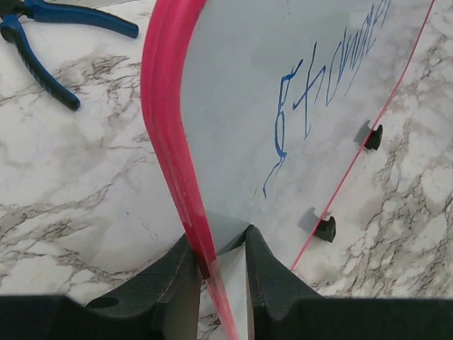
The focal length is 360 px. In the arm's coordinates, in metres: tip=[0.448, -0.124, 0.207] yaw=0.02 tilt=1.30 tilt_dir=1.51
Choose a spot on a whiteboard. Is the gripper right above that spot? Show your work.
Whiteboard: at (293, 59)
Spot straight below the gripper: (223, 236)
Error right in the picture ≈ 0.005 m
Error up in the picture ≈ 0.036 m
Picture right, in the arm's axes = (cos(yaw), sin(yaw)) = (cos(0.02), sin(0.02)) = (1.000, 0.020)
Picture up, in the arm's axes = (-sin(yaw), cos(yaw)) = (-0.020, 1.000)
Move = error right · picture right + error up · picture up = 0.005 · (1.000, 0.020) + 0.036 · (-0.020, 1.000) = (0.004, 0.036) m
New position = tip + move = (0.448, -0.124) + (0.004, 0.036) = (0.452, -0.088) m
Distance to move = √(0.004² + 0.036²) = 0.036 m
Lined up (within 0.02 m)? 0.036 ≥ 0.02, so no
